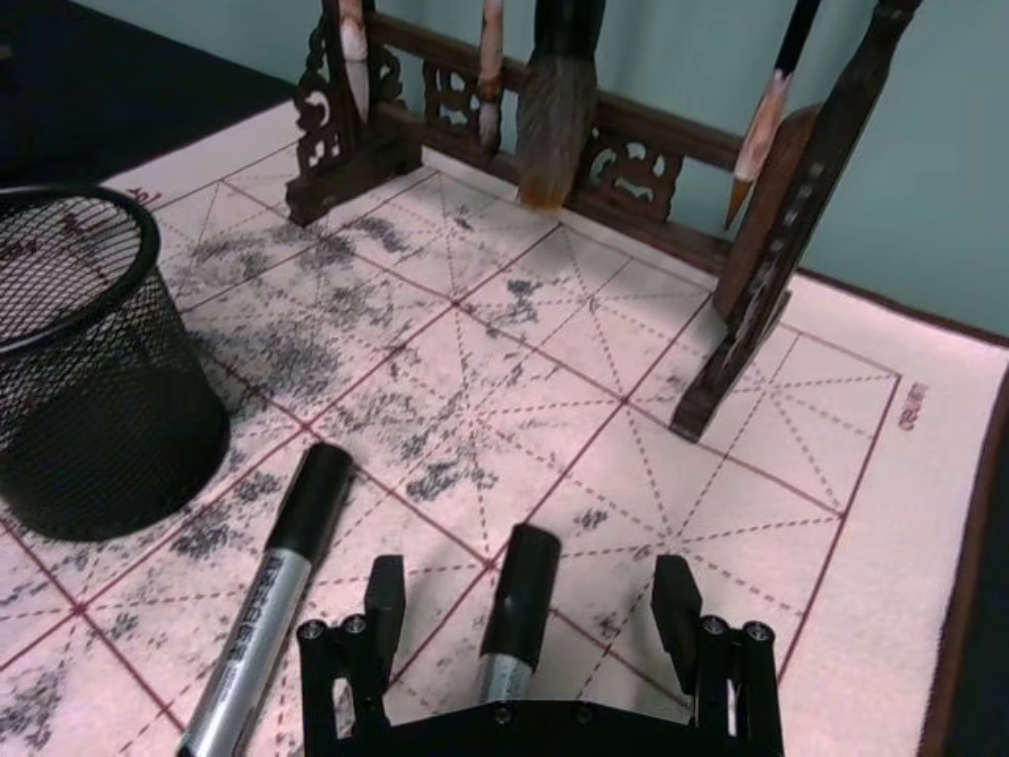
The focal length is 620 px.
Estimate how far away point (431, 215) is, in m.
0.39
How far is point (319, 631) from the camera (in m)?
0.14
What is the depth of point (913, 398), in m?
0.29
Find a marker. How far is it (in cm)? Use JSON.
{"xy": [223, 721], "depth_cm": 17.9}
